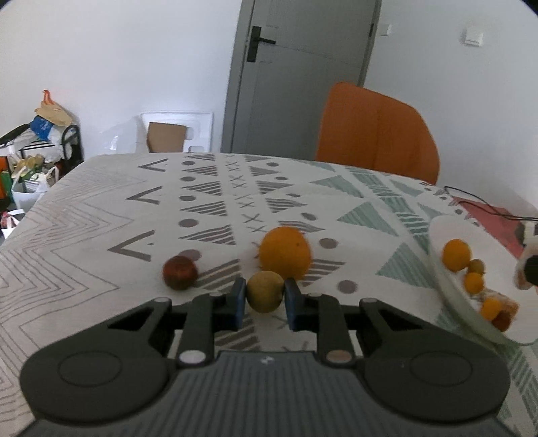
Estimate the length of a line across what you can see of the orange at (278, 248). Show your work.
Physical span ≈ 4.0 cm
Opposite edges: (261, 241), (310, 262)
Apparent span = √((310 - 261)² + (262 - 241)²) = 53 px
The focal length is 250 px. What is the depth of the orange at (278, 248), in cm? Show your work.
Depth = focal length × physical span / apparent span = 250 × 4.0 / 53 = 18.9 cm
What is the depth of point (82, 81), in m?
1.069
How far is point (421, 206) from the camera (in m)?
0.360
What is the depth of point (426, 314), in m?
0.182
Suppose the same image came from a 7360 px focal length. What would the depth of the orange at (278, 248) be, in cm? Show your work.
Depth = focal length × physical span / apparent span = 7360 × 4.0 / 53 = 555.5 cm
